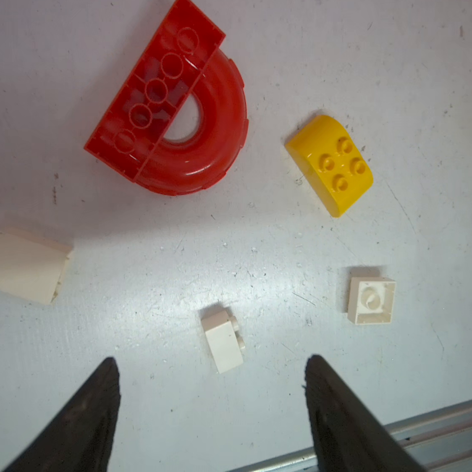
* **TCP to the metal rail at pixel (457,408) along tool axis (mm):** 89
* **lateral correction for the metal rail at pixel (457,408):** right
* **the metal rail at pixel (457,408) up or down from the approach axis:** down
